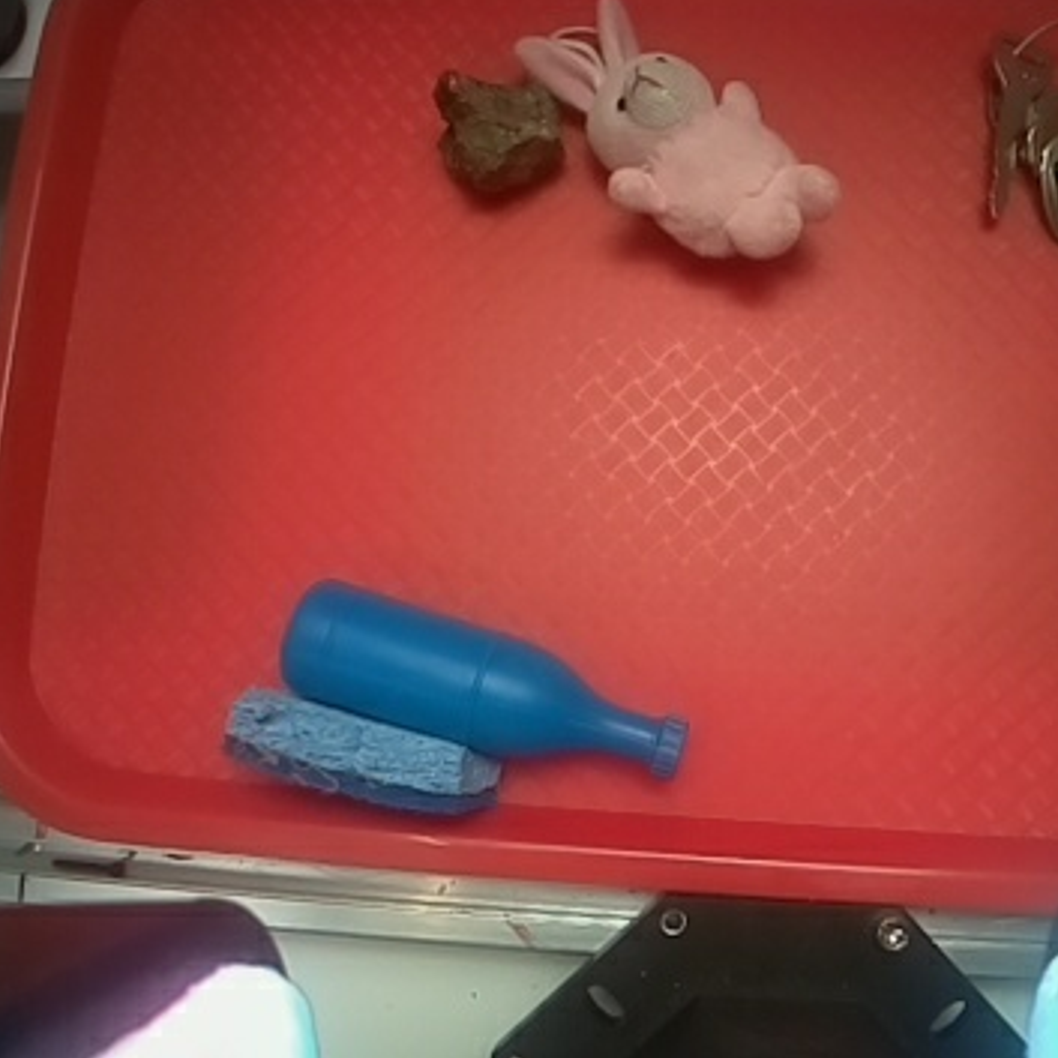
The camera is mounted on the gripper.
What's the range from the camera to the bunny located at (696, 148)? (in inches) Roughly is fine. 11 in
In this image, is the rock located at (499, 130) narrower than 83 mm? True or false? true
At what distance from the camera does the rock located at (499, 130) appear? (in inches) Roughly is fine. 11 in
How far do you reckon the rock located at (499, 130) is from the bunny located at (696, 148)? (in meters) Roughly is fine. 0.06 m
